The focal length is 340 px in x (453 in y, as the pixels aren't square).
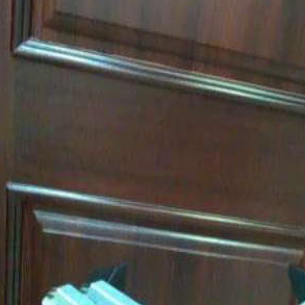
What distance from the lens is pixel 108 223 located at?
44.3cm

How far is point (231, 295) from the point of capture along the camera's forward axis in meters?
0.458

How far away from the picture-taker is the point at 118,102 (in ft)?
1.373

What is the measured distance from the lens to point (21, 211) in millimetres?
442

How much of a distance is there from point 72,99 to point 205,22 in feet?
0.569

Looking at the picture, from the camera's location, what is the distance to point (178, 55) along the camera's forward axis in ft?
1.341

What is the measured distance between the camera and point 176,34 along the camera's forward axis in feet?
1.329

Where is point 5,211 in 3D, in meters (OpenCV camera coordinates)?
(-0.180, 0.056, 0.441)

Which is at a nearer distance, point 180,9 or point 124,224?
point 180,9

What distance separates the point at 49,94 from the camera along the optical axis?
1.372 ft

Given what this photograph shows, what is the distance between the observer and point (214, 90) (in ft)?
1.357

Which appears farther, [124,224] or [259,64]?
[124,224]

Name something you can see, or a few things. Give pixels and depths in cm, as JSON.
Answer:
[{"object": "dark wood door", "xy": [198, 135], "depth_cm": 42.3}]

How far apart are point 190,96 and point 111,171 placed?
0.121 metres

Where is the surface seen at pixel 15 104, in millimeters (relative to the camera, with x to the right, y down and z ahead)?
(-160, -42, 420)

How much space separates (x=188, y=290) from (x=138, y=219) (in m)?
0.103

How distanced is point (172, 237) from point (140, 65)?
0.170 m
